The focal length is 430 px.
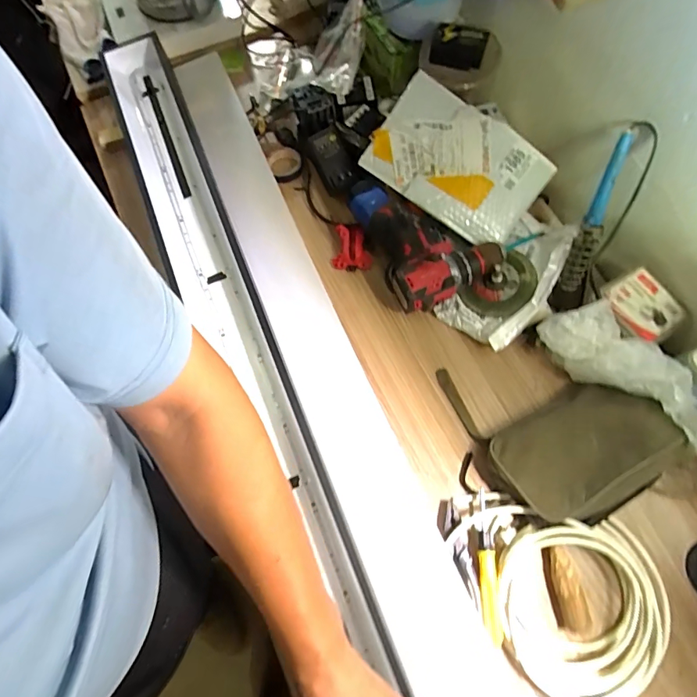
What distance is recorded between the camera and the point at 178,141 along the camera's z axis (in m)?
0.682

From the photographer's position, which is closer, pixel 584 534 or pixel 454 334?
pixel 584 534

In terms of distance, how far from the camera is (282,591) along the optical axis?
0.307 metres

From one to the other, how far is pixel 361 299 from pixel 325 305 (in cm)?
5.6

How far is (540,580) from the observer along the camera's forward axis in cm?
50.3

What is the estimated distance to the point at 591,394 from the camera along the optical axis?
512 mm

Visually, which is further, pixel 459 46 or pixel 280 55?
pixel 280 55

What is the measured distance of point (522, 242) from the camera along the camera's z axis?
0.600 metres

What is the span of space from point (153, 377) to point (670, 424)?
0.507 meters

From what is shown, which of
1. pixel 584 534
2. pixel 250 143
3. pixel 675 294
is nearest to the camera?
pixel 584 534

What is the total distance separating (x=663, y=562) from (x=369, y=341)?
0.435m

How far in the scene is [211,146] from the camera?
2.326 feet

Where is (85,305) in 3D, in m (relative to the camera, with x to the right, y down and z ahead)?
(-0.119, -0.019, 0.197)

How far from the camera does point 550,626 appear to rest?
1.594 ft

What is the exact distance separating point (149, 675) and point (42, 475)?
0.929 feet

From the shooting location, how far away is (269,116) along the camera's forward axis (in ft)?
2.380

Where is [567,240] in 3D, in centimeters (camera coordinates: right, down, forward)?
(28.7, -14.2, 57.0)

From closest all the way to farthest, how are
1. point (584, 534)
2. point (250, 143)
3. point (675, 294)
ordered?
point (584, 534)
point (675, 294)
point (250, 143)

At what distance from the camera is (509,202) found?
1.945 ft

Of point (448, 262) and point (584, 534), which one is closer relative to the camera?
point (584, 534)

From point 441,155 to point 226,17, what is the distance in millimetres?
528

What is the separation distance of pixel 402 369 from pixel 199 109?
0.544 m

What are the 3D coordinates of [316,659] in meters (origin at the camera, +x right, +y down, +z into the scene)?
(-0.023, 0.223, 0.312)
